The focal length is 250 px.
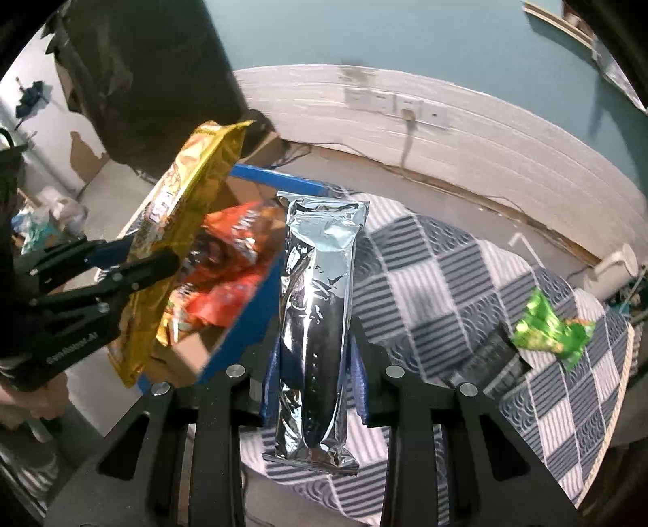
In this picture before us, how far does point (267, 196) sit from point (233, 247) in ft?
0.413

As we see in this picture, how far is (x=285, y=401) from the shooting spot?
0.325 ft

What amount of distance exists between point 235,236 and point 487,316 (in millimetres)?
347

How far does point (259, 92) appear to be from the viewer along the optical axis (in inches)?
33.41

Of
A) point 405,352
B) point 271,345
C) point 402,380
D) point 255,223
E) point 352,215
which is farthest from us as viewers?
point 255,223

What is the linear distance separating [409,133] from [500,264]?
607 mm

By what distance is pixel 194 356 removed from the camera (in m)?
0.316

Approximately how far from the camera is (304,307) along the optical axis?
104 mm

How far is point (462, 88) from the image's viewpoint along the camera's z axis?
466 mm

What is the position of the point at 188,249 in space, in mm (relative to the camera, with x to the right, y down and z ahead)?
(-91, -10, 165)

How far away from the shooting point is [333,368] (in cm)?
10.1

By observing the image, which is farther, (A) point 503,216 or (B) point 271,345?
(A) point 503,216

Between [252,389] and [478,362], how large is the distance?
0.287m

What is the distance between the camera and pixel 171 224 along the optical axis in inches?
5.66

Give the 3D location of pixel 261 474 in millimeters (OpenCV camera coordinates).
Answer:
(-63, 260, 219)

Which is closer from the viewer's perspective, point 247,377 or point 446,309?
point 247,377

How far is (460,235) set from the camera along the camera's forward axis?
0.309m

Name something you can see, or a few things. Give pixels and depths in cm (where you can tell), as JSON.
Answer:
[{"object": "yellow pack", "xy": [182, 227], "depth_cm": 15.3}, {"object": "green snack bag", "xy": [547, 328]}, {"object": "long silver foil pack", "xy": [316, 316], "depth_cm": 10.3}, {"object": "box", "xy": [190, 357], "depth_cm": 31.6}, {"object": "orange bag", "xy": [235, 251], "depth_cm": 27.1}, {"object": "checked cloth", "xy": [466, 284], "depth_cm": 29.3}]
